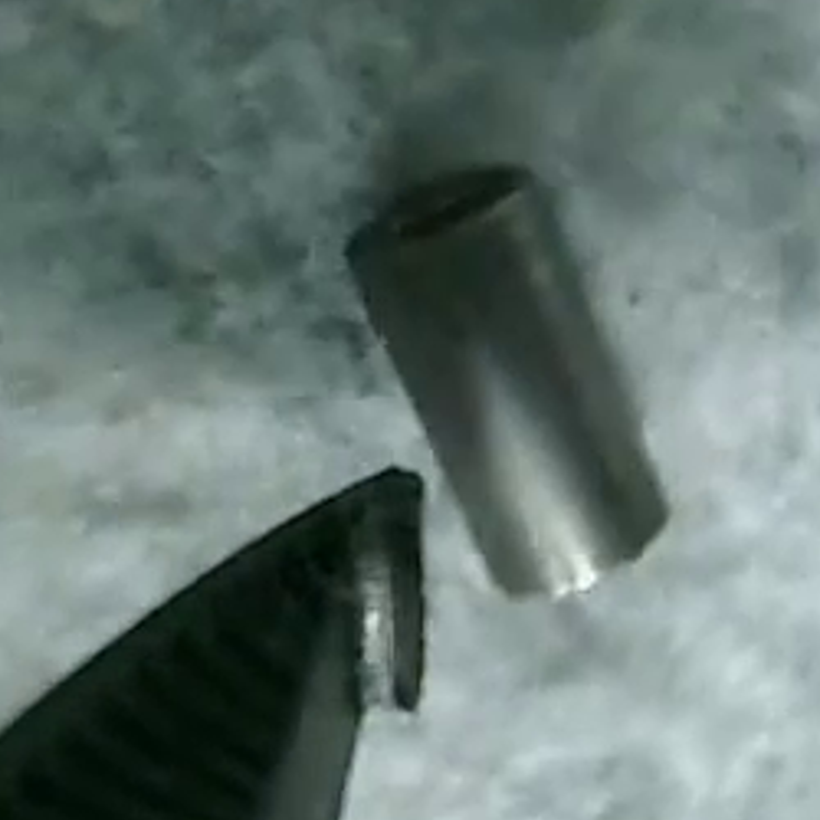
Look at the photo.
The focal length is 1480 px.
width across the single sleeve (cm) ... 1.8
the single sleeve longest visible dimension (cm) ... 3.9
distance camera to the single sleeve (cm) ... 12.6
